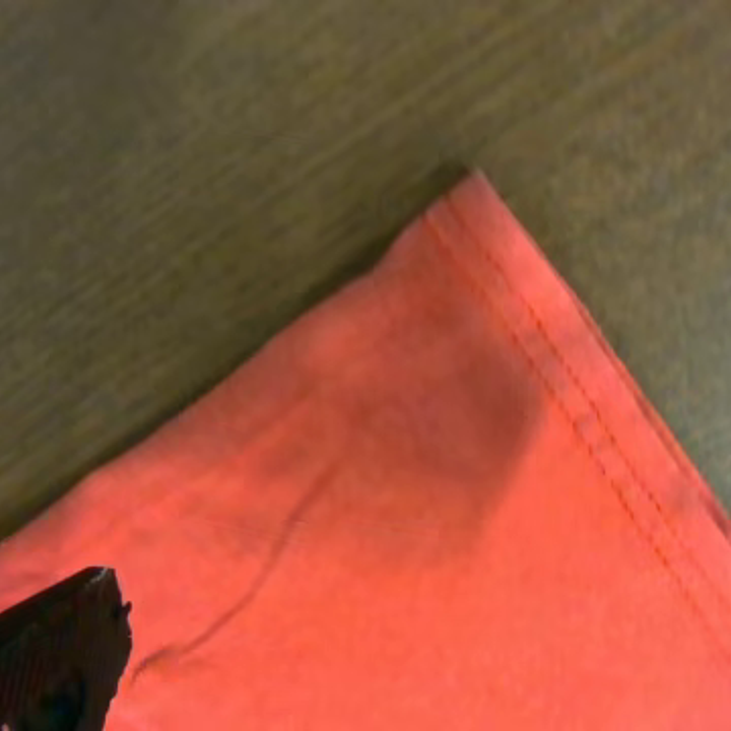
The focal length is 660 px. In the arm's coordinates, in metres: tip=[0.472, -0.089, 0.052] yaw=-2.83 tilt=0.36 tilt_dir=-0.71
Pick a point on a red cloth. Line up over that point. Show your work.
Red cloth: pixel (419, 541)
Spot straight below the gripper: (483, 485)
Error right in the picture ≈ -0.014 m
Error up in the picture ≈ -0.015 m
Picture right, in the arm's axes = (cos(yaw), sin(yaw)) = (cos(-2.83), sin(-2.83)) = (-0.952, -0.307)
Picture up, in the arm's axes = (-sin(yaw), cos(yaw)) = (0.307, -0.952)
Move = error right × picture right + error up × picture up = -0.014 × (-0.952, -0.307) + (-0.015) × (0.307, -0.952) = (0.009, 0.019) m
Goal = tip + move = (0.472, -0.089) + (0.009, 0.019) = (0.481, -0.070) m
Distance to move = √(0.009² + 0.019²) = 0.021 m
Already lined up (within 0.02 m)? 0.021 ≥ 0.02, so no
